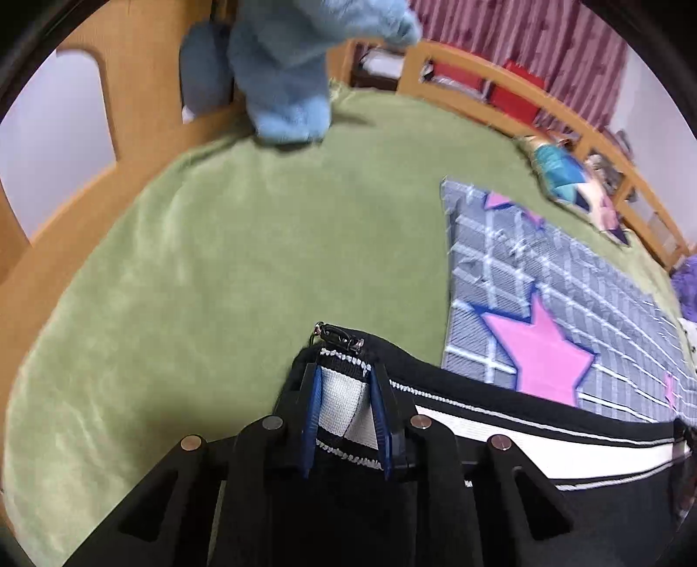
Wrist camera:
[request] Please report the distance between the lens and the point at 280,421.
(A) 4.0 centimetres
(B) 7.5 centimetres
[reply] (B)
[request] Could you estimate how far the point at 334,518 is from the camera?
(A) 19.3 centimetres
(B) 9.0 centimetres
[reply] (B)
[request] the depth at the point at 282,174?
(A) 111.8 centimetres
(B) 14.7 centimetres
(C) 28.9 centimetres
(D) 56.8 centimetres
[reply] (C)
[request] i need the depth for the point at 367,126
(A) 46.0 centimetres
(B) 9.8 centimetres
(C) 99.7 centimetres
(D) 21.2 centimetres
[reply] (A)
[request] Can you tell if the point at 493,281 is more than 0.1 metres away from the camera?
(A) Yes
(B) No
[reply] (A)
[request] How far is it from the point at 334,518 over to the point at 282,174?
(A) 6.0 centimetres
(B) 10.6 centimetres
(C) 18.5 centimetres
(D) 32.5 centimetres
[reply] (D)
